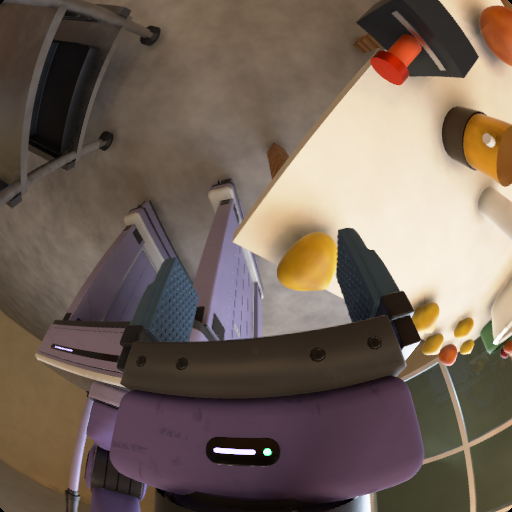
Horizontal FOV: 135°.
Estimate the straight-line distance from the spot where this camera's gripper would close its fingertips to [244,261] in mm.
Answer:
889

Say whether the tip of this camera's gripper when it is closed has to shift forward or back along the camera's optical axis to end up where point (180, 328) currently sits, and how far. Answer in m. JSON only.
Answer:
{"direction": "back", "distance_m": 0.018}

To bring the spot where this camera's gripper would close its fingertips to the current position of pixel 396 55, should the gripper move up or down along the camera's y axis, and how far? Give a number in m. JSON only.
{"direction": "up", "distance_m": 0.216}

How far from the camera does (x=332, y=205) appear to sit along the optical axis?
32.5cm

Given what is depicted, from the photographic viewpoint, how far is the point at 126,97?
707 mm

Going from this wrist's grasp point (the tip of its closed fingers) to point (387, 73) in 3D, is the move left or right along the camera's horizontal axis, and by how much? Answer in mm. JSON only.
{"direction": "right", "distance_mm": 142}

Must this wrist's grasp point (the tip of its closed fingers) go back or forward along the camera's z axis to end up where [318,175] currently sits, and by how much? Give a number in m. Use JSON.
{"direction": "forward", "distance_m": 0.163}

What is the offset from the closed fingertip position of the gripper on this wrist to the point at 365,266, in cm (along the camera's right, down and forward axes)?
(4.6, -0.2, -4.4)

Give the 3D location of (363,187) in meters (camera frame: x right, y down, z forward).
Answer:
(0.170, -0.108, 0.302)

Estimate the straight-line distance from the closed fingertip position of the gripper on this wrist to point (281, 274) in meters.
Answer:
0.204

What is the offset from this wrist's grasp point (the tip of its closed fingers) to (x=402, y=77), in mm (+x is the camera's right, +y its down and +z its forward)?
(149, -192, 1)

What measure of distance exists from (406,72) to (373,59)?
3.8cm

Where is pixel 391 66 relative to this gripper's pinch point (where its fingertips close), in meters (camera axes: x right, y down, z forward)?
(0.135, -0.198, -0.004)

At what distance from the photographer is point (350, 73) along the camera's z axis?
65.5 centimetres

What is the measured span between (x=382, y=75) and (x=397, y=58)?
0.041 m

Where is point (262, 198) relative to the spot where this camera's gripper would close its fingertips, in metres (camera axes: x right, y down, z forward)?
(0.008, -0.096, 0.198)

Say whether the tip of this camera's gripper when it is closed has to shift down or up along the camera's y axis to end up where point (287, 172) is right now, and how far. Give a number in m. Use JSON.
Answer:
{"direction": "up", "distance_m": 0.127}

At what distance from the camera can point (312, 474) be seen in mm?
30

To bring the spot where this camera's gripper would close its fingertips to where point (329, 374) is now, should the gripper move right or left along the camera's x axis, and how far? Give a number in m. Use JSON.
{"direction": "right", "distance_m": 0.018}

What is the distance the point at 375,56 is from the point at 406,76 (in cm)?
3.9
